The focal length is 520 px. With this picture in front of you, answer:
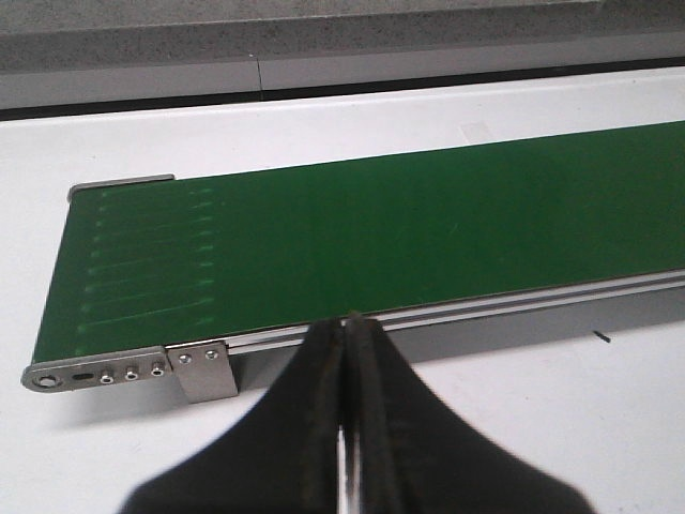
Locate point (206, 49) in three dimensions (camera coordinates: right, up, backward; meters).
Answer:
(-0.144, 0.192, -0.554)

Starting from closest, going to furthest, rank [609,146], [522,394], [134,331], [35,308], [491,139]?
[134,331], [522,394], [35,308], [609,146], [491,139]

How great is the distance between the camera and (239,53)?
562 millimetres

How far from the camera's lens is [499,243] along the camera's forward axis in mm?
370

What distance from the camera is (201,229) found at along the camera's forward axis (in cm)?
37.8

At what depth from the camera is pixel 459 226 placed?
381mm

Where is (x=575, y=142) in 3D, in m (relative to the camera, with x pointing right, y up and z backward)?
(0.196, 0.076, -0.448)

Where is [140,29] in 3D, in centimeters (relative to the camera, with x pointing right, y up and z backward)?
(-20.1, 20.2, -52.6)

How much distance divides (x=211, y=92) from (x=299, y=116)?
105mm

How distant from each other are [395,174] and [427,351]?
0.140 metres

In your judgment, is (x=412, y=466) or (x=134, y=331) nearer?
(x=412, y=466)

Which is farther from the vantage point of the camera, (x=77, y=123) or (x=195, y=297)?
(x=77, y=123)

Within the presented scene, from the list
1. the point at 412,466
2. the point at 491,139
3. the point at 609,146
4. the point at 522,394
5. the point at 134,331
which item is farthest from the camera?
the point at 491,139

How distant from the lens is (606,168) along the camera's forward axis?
1.395ft

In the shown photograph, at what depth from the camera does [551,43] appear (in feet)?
2.010

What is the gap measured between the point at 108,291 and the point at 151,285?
0.086ft

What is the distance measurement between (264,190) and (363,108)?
0.240 metres

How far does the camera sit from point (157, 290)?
0.341 m

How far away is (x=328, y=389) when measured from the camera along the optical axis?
0.289 feet

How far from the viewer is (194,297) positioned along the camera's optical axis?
1.107ft

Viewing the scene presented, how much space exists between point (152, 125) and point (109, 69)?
0.070 m

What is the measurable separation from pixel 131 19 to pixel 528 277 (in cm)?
45.3

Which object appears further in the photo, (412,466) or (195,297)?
(195,297)
